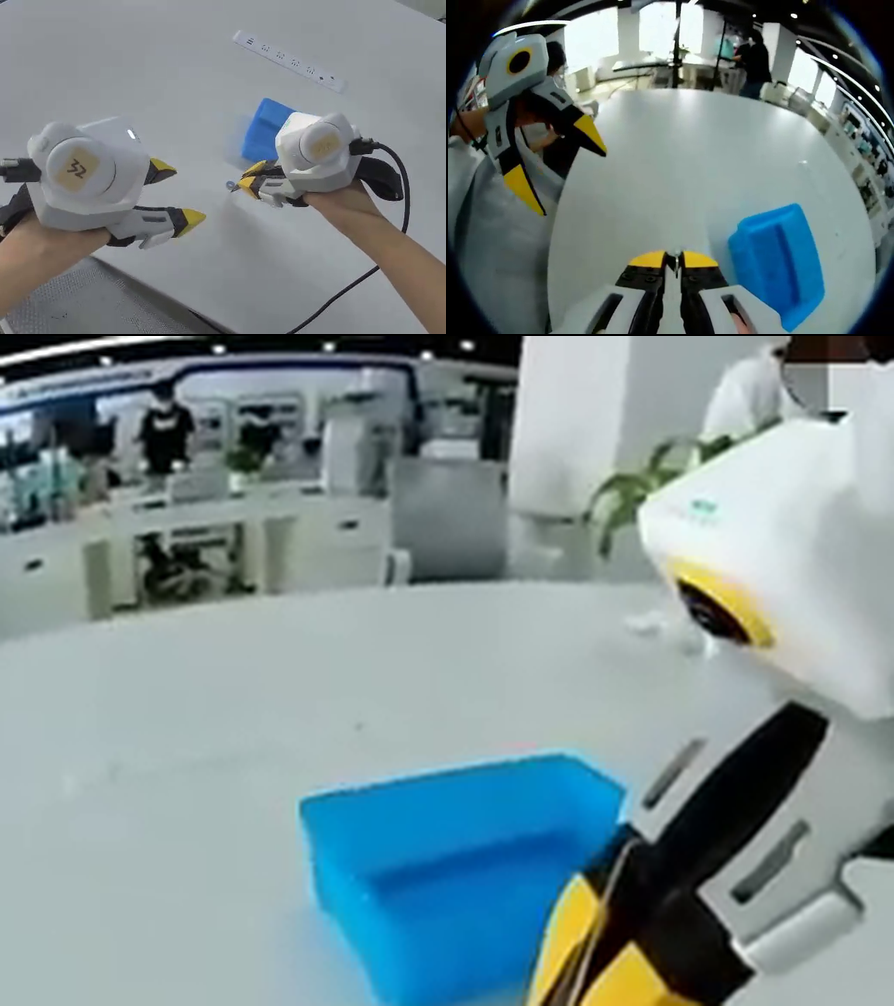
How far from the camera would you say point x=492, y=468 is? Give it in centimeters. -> The camera is 249.0 cm from point x=492, y=468.
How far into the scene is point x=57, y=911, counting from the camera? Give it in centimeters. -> Its depth is about 35.9 cm.
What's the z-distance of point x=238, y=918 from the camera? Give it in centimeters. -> Maybe 35.7 cm.
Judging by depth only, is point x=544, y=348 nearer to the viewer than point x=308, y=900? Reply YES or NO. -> NO
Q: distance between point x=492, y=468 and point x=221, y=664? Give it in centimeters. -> 188.8 cm
